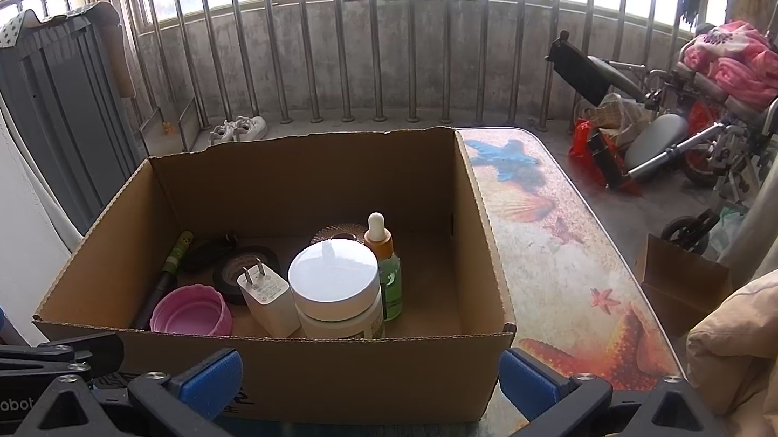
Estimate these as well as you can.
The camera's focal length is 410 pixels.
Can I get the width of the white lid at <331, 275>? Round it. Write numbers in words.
five centimetres
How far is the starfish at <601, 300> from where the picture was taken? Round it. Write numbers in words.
thirty-two centimetres
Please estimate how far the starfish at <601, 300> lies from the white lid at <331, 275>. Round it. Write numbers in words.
twenty-five centimetres
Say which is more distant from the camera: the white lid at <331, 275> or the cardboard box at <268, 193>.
the cardboard box
